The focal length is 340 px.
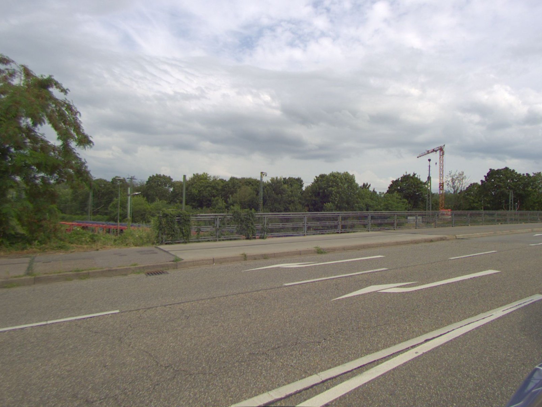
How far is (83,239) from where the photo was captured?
11352 millimetres

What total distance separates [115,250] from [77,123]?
149 inches

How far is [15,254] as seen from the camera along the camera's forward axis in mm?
9691

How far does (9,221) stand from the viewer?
1160cm

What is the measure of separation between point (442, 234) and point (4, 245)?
17.2 metres

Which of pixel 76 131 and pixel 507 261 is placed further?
pixel 76 131

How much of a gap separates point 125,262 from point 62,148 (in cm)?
388

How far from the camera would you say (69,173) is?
36.4 feet

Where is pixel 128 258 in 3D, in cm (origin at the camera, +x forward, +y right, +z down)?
(907, -381, 142)

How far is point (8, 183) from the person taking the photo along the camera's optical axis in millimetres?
9755

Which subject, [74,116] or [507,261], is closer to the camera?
[507,261]

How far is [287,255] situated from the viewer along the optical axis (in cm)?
1039

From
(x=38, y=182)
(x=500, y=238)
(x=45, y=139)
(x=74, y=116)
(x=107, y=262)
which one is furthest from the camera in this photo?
(x=500, y=238)

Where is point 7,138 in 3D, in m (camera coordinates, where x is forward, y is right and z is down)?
(8.54, -6.62, -1.57)

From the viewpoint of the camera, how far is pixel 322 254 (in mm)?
10644

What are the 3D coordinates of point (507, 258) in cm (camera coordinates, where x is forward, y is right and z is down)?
(927, 660, 149)

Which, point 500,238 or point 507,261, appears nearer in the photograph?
point 507,261

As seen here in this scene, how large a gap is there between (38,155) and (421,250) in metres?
12.5

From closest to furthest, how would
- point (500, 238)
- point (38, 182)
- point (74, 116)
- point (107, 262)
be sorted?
point (107, 262) → point (74, 116) → point (38, 182) → point (500, 238)

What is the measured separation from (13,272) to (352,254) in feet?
29.0

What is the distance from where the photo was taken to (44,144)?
1130 cm

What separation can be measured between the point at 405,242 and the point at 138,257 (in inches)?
404

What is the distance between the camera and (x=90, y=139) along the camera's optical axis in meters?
11.1
